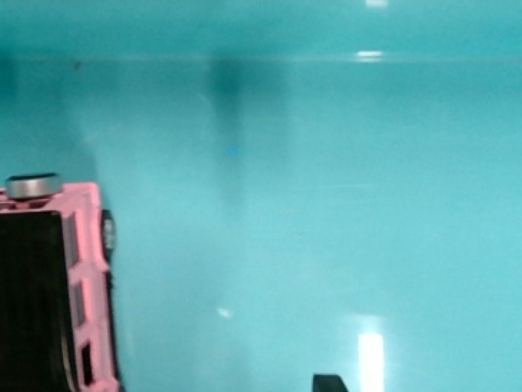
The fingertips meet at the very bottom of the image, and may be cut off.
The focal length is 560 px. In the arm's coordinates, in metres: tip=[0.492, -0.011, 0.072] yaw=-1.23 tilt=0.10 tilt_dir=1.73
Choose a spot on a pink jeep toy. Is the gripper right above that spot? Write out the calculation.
Pink jeep toy: at (36, 239)
Where the gripper would land: (182, 302)
Gap right in the image ≈ -0.045 m
Gap up in the image ≈ 0.038 m
Image right, in the arm's axes = (cos(yaw), sin(yaw)) = (cos(-1.23), sin(-1.23)) = (0.334, -0.942)
Image up, in the arm's axes = (-sin(yaw), cos(yaw)) = (0.942, 0.334)
Move = gap right × image right + gap up × image up = -0.045 × (0.334, -0.942) + 0.038 × (0.942, 0.334) = (0.021, 0.055) m
Goal = tip + move = (0.492, -0.011) + (0.021, 0.055) = (0.513, 0.044) m
Distance to move = √(0.021² + 0.055²) = 0.059 m
Lined up (within 0.02 m)? 0.059 ≥ 0.02, so no
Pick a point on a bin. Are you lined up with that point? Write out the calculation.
Bin: at (366, 168)
Where the gripper would land: (182, 302)
Gap right in the image ≈ 0.078 m
Gap up in the image ≈ 0.058 m
Image right, in the arm's axes = (cos(yaw), sin(yaw)) = (cos(-1.23), sin(-1.23)) = (0.334, -0.942)
Image up, in the arm's axes = (-sin(yaw), cos(yaw)) = (0.942, 0.334)
Move = gap right × image right + gap up × image up = 0.078 × (0.334, -0.942) + 0.058 × (0.942, 0.334) = (0.081, -0.054) m
Goal = tip + move = (0.492, -0.011) + (0.081, -0.054) = (0.573, -0.065) m
Distance to move = √(0.081² + (-0.054)²) = 0.097 m
Lined up (within 0.02 m)? 0.097 ≥ 0.02, so no
